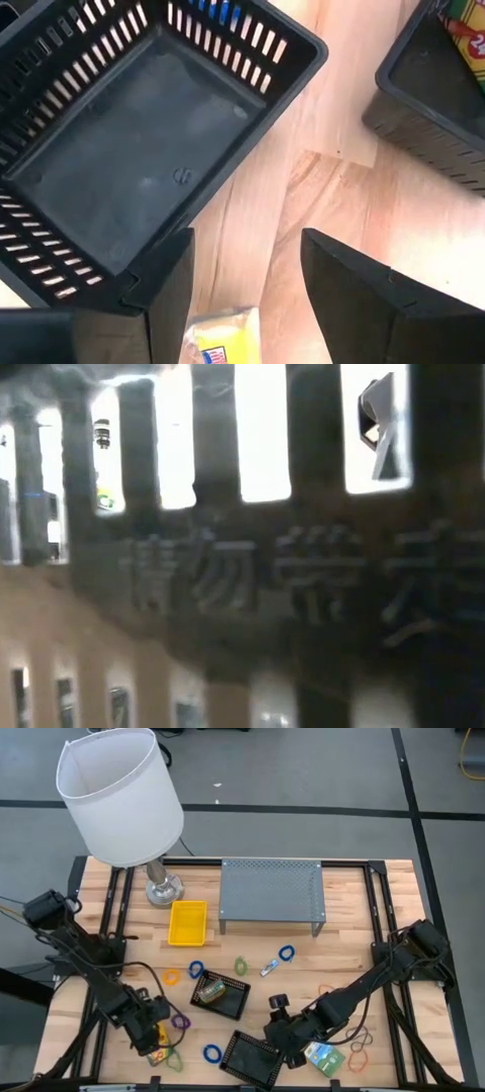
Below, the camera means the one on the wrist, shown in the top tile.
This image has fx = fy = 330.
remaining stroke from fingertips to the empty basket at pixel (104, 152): 8cm.
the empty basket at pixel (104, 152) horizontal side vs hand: Left.
